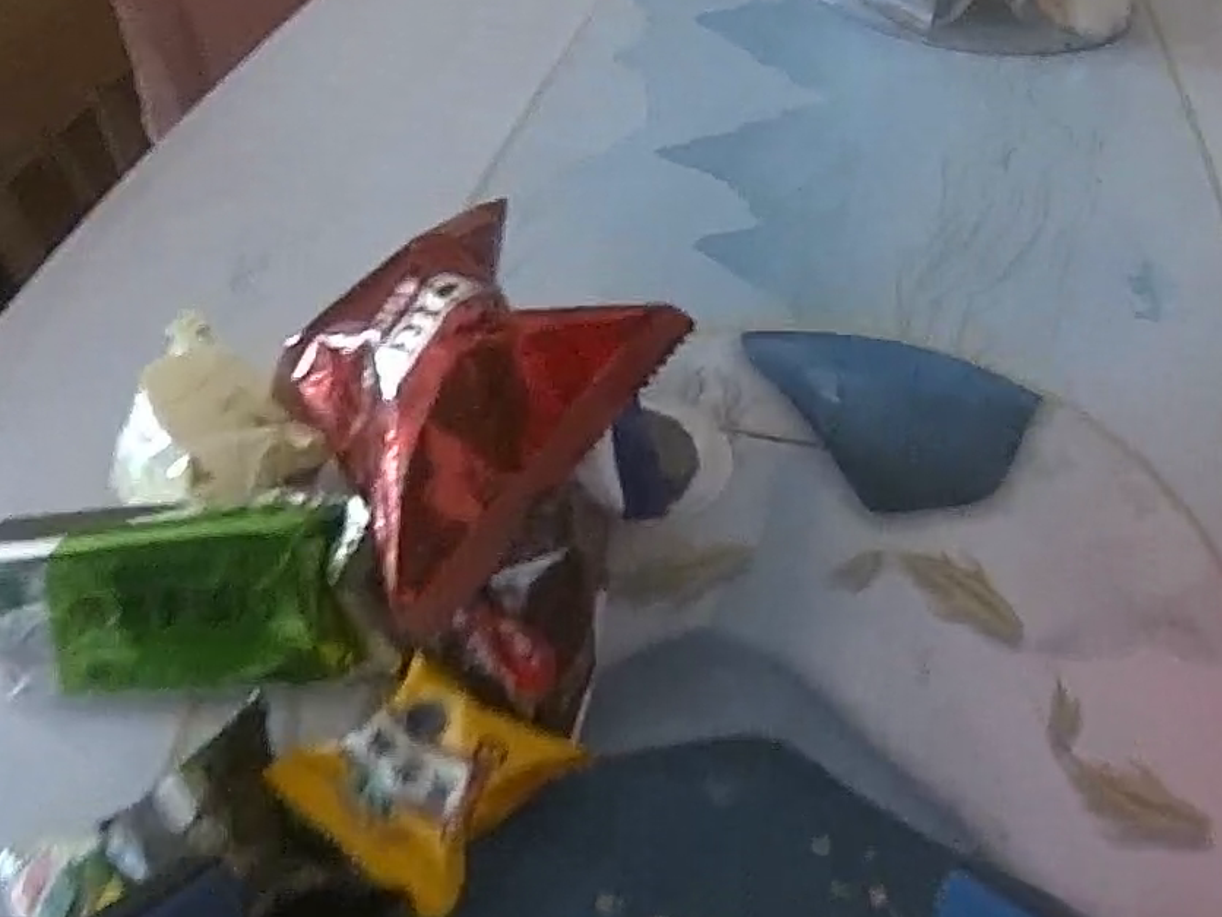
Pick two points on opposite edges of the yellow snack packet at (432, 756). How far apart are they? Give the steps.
Actual size ≈ 4.3 cm
Edge pixels: (346, 853), (482, 702)
Size in pixels = √((482 − 346)² + (853 − 702)²) = 203 px
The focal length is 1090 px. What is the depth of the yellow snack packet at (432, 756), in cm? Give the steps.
Distance from the camera = focal length × actual size ÷ size in pixels = 1090 × 4.3 ÷ 203 = 23.1 cm
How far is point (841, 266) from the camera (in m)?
0.346
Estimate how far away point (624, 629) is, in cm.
27.0
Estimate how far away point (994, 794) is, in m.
0.233
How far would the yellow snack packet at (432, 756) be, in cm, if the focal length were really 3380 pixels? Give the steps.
Distance from the camera = focal length × actual size ÷ size in pixels = 3380 × 4.3 ÷ 203 = 71.6 cm
